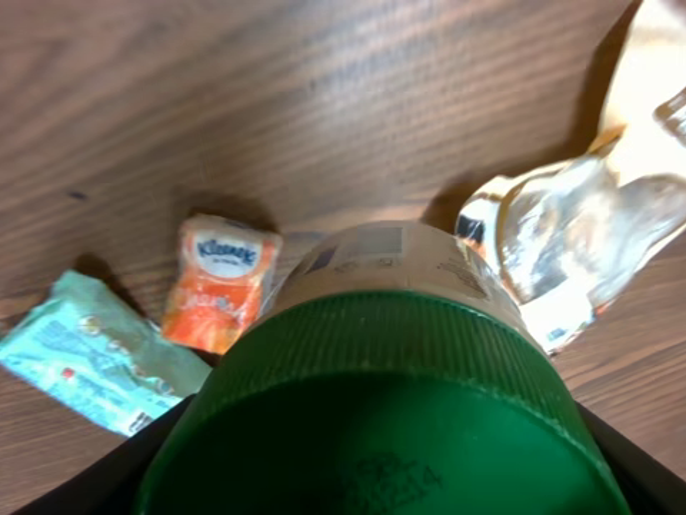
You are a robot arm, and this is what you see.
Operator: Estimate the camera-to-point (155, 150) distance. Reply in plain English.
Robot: The camera is 26.2 centimetres from point (155, 150).
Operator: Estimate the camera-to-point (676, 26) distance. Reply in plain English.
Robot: The camera is 24.0 centimetres from point (676, 26).
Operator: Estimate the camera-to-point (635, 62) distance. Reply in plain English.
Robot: The camera is 23.4 centimetres from point (635, 62).
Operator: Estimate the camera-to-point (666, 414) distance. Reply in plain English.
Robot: The camera is 36.5 centimetres from point (666, 414).
